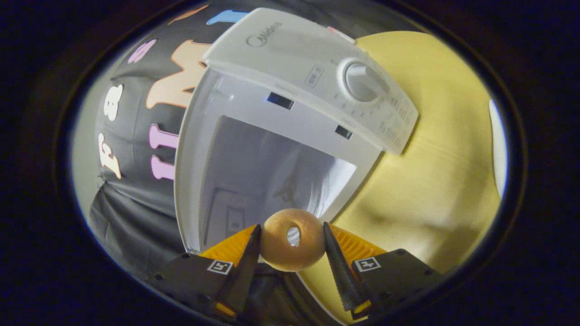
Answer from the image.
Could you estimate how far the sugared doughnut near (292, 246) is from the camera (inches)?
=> 4.0 inches.
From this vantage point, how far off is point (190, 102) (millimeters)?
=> 92 millimeters.
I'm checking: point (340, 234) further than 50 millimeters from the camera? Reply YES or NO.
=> YES.
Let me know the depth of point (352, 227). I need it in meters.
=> 0.200 meters.
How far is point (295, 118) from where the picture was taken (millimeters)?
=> 131 millimeters.
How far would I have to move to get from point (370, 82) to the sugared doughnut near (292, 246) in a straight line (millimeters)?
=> 169 millimeters.
